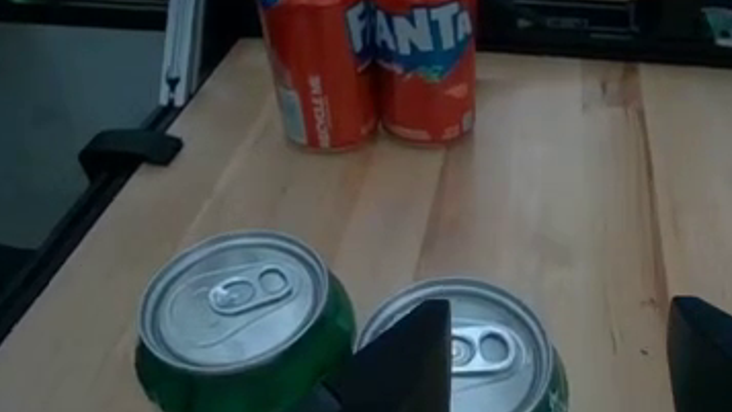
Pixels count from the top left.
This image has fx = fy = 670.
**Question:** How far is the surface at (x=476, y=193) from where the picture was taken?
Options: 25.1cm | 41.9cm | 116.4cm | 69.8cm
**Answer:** 41.9cm

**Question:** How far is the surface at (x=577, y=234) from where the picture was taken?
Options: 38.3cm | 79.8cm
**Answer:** 38.3cm

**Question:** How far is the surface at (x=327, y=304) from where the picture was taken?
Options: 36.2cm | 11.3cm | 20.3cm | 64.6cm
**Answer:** 20.3cm

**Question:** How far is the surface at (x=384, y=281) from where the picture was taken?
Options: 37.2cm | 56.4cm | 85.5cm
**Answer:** 37.2cm

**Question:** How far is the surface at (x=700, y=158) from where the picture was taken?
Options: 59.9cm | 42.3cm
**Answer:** 42.3cm

